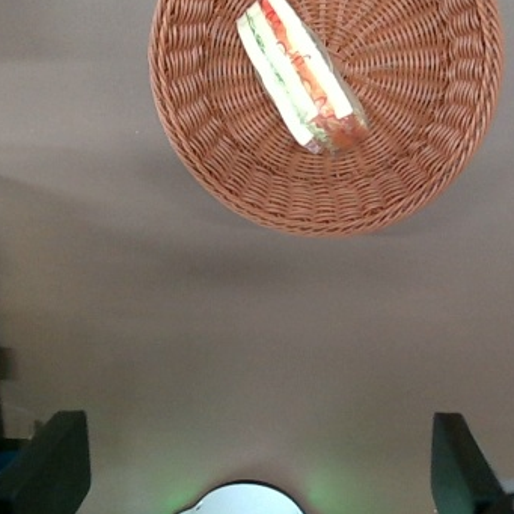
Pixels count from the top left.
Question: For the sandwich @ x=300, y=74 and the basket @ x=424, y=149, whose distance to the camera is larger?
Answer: basket

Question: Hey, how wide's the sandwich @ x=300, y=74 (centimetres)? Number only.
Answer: 5.4

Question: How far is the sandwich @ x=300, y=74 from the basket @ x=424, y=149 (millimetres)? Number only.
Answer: 148

